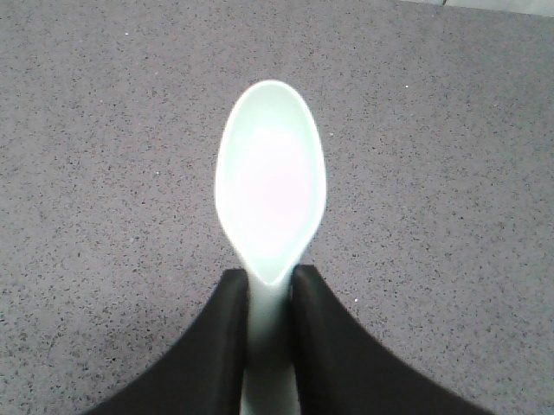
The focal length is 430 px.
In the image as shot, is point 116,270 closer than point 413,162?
Yes

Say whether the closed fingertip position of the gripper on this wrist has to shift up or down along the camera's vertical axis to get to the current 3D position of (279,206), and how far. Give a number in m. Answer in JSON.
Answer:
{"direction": "up", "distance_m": 0.025}

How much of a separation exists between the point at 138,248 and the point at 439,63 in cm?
45.9

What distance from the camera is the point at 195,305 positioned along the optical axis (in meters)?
0.362

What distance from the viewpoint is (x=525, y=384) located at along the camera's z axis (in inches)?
14.38

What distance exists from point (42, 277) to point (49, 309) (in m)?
0.029

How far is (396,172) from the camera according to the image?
18.60 inches

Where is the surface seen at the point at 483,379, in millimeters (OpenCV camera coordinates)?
(181, 159, 363)

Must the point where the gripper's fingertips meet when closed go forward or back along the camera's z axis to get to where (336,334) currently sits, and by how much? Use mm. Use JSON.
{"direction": "back", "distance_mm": 36}

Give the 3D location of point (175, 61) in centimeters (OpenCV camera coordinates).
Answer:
(-10.8, -15.3, 51.6)

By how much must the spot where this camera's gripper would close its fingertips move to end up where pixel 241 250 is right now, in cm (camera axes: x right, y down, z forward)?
(-0.8, -1.2, 1.0)

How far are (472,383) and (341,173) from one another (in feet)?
0.735

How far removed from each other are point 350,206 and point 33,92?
0.355 metres

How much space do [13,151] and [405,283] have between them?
1.288 ft

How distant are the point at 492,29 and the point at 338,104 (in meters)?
0.313

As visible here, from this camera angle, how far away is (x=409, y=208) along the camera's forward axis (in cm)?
44.8

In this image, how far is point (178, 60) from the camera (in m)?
0.519

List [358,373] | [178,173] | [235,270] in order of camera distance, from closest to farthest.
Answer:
[358,373] → [235,270] → [178,173]

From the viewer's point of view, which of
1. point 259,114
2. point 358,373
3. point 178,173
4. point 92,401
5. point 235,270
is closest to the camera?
point 358,373

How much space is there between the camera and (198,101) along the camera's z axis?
488 millimetres

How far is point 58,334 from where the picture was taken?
1.103ft

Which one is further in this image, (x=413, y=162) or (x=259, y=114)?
(x=413, y=162)

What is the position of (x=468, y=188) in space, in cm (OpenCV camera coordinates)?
(22.1, -0.1, 47.3)

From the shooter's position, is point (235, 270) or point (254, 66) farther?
point (254, 66)

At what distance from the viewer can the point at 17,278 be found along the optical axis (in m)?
0.355

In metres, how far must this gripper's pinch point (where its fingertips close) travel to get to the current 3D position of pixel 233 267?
0.269

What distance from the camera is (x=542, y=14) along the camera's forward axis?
69.3cm
